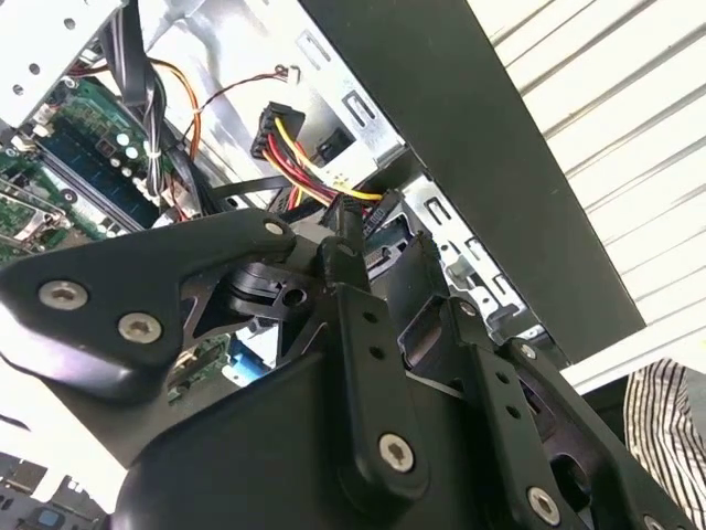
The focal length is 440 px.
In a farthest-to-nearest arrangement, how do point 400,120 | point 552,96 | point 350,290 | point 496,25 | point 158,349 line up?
point 552,96 → point 496,25 → point 400,120 → point 350,290 → point 158,349

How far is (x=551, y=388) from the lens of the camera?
0.106 metres

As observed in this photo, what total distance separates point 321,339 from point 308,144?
0.822ft

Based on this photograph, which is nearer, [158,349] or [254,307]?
[158,349]

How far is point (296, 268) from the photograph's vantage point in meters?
0.110

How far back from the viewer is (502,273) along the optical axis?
0.175m

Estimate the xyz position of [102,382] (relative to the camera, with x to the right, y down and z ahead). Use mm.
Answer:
(-35, 17, 62)

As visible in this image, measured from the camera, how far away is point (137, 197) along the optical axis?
30.8cm

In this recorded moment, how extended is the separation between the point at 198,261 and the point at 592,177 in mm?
341

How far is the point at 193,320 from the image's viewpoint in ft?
0.302

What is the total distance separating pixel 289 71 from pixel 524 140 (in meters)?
0.194

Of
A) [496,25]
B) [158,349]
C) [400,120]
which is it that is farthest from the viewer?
[496,25]

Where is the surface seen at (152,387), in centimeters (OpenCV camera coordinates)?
(-3.0, 1.9, 6.5)

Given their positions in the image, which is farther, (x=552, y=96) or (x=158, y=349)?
(x=552, y=96)

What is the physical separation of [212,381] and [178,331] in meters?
0.380

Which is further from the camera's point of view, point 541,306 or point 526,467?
point 541,306

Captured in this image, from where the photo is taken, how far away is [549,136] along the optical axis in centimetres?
32.1

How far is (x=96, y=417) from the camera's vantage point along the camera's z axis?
0.200ft

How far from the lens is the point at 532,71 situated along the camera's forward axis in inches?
11.62

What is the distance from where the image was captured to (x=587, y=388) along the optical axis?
18.82 inches

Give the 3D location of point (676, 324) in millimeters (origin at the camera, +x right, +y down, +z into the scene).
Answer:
(319, 60, 423)

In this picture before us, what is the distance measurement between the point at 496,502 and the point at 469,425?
0.058ft

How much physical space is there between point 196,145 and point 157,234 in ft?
0.716
